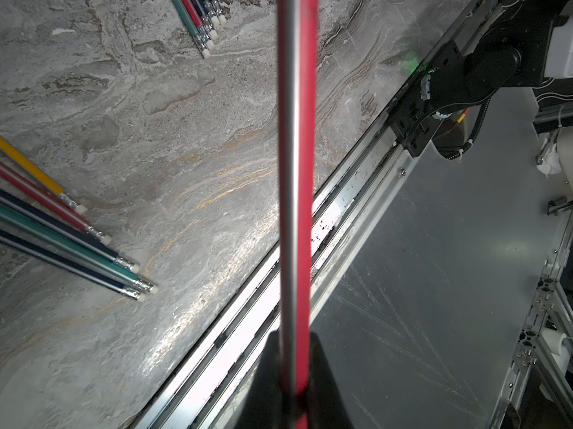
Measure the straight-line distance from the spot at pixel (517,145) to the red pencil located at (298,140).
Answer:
About 64.2 cm
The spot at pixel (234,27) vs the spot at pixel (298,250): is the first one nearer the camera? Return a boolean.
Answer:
False
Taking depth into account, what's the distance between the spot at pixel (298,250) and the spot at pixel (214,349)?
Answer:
About 23.1 cm
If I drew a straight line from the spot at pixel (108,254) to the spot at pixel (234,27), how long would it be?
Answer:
About 22.5 cm
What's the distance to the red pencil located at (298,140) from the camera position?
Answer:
About 5.4 cm
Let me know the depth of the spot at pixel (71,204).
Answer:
About 20.3 cm
